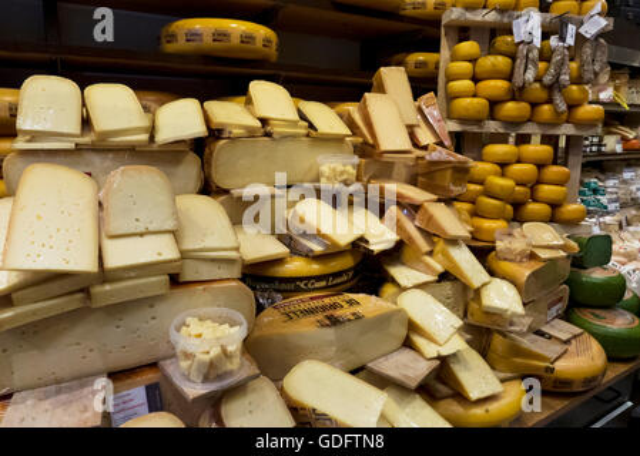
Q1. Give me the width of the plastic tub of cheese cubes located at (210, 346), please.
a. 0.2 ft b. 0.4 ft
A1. b. 0.4 ft

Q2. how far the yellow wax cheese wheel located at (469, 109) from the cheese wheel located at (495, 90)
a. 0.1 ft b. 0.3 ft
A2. b. 0.3 ft

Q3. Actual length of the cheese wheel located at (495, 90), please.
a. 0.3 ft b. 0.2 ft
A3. a. 0.3 ft

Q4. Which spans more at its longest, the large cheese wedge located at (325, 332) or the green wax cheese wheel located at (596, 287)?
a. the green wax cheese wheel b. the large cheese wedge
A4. b. the large cheese wedge

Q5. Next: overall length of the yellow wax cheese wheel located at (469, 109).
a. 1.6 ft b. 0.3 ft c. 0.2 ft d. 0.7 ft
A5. b. 0.3 ft

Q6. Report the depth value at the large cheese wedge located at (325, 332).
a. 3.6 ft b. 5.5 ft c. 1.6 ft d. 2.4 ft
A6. a. 3.6 ft

